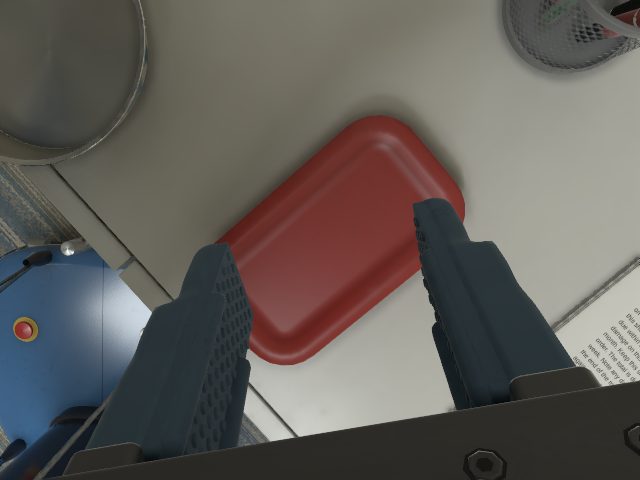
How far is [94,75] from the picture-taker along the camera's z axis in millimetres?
322

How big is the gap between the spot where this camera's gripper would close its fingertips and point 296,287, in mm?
173

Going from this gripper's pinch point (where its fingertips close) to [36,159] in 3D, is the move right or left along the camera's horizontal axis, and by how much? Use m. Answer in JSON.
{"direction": "left", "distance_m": 0.175}

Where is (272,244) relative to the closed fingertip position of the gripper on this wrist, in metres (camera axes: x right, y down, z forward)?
(-0.033, -0.004, 0.167)

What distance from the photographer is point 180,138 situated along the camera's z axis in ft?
1.104

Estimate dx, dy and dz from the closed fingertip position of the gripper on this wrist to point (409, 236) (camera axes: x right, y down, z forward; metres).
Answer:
(0.054, -0.009, 0.162)

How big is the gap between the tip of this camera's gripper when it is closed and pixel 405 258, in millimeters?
168

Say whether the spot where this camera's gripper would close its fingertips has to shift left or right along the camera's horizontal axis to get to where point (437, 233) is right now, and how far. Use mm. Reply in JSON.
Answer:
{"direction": "right", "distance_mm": 27}

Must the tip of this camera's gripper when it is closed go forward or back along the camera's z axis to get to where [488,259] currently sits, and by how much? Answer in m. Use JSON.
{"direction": "back", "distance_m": 0.044}

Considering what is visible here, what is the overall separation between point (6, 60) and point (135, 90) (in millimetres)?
104

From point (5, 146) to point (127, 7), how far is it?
117mm

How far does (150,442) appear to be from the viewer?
3.36 inches

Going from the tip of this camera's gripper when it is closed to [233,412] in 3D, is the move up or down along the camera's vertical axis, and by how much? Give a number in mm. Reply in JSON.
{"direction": "down", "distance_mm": 34}

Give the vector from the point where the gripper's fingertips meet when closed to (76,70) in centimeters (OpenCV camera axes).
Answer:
(-15.9, -11.5, 16.8)

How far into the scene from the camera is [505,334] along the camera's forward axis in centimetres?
8.7

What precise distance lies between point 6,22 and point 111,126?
10.7 cm

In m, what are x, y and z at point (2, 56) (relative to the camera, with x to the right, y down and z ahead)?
(-0.205, -0.118, 0.323)

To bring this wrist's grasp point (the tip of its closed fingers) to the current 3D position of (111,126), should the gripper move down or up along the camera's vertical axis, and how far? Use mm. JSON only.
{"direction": "up", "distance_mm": 74}

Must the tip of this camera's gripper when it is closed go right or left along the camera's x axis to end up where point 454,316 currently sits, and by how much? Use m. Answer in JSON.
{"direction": "right", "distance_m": 0.023}

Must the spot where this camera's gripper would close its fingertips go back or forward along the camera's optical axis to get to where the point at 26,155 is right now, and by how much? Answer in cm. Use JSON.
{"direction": "forward", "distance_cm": 15.9}
